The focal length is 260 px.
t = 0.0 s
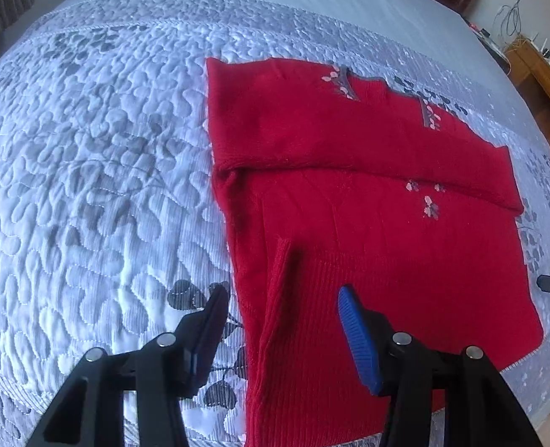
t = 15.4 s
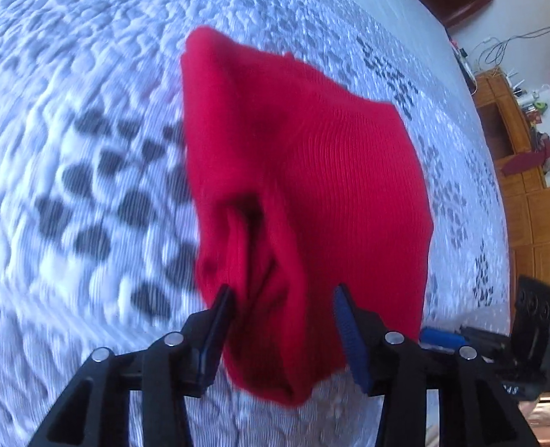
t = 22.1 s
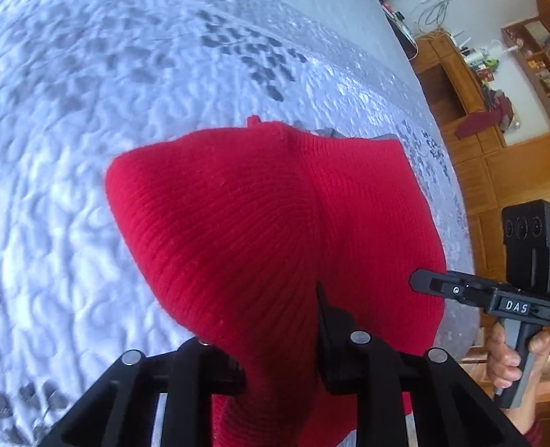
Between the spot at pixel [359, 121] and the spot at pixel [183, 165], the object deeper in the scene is the spot at pixel [359, 121].
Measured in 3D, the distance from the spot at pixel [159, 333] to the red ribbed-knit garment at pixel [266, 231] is 11 cm.
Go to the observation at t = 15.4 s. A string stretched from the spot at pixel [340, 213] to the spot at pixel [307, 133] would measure 6 cm.
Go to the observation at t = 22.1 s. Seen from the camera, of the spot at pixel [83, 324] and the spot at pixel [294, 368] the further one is the spot at pixel [83, 324].
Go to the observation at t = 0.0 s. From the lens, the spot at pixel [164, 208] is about 19 cm away.
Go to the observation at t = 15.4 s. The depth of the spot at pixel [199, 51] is 14 cm.
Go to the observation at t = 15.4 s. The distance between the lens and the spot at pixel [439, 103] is 51 cm.
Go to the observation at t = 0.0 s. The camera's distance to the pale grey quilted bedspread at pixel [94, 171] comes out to 18 cm.
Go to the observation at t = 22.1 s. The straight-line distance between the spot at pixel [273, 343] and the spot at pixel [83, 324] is 13 cm.
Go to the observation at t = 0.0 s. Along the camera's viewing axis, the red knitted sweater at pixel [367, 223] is 22 cm out.
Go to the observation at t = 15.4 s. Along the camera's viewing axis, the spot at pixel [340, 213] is 18 cm out.
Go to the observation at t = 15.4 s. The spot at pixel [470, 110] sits 74 cm from the camera.
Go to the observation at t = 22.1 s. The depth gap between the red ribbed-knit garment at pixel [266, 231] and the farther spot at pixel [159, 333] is 5 cm.
